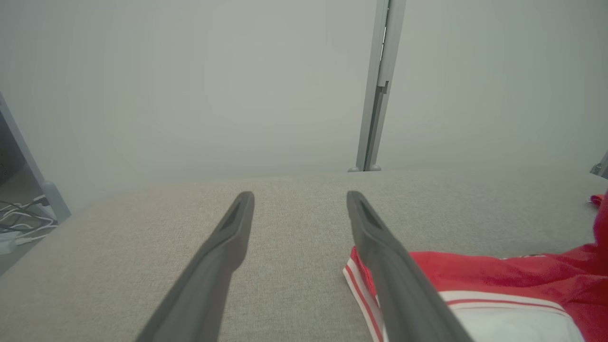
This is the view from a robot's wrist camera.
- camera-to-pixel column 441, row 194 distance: 0.370 m
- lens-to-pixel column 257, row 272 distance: 0.234 m
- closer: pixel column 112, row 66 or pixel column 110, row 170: pixel column 112, row 66
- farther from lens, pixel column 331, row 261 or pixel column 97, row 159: pixel column 97, row 159
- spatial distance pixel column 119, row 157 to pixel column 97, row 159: 0.064 m
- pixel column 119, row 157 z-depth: 0.652 m
